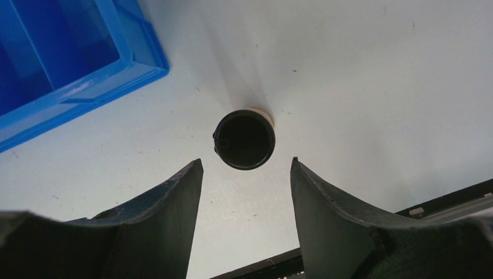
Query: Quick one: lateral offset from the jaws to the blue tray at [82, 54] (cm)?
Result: left: 17.6 centimetres
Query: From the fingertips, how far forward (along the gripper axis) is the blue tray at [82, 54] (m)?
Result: 0.158 metres
